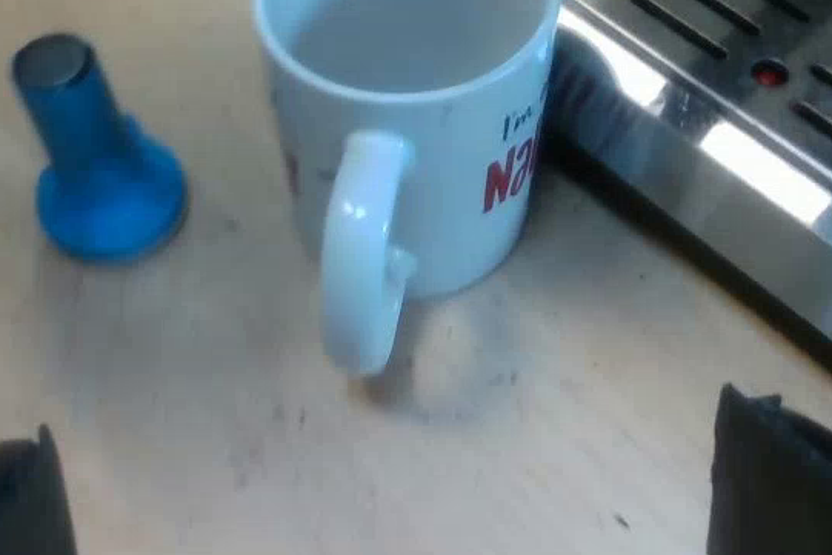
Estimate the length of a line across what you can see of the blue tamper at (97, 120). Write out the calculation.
Real span ≈ 7.3 cm
Opposite edges: (81, 38), (124, 260)
Span in pixels = √((124 - 81)² + (260 - 38)²) = 226 px
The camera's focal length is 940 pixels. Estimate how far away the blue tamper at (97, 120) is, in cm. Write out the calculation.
Depth = focal length · real span / span in pixels = 940 · 7.3 / 226 = 30.4 cm
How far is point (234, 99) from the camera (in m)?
0.357
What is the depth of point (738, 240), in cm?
27.2
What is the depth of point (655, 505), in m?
0.265
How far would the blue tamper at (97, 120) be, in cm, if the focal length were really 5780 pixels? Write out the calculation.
Depth = focal length · real span / span in pixels = 5780 · 7.3 / 226 = 186.7 cm
